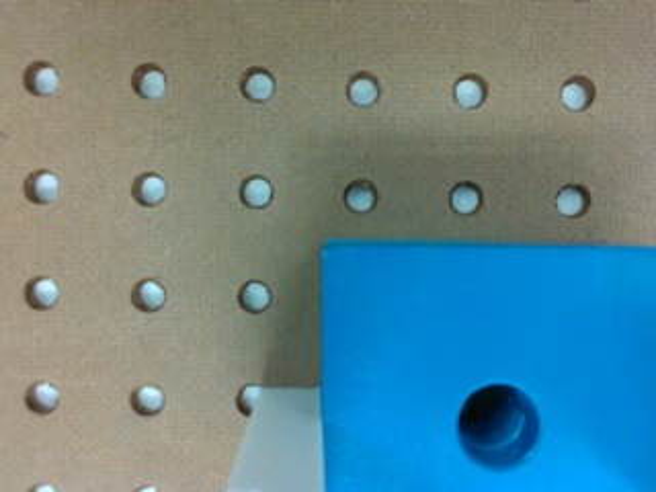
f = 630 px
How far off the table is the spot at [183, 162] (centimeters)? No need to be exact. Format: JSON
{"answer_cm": 0}

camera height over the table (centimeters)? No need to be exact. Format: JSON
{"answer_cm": 15}

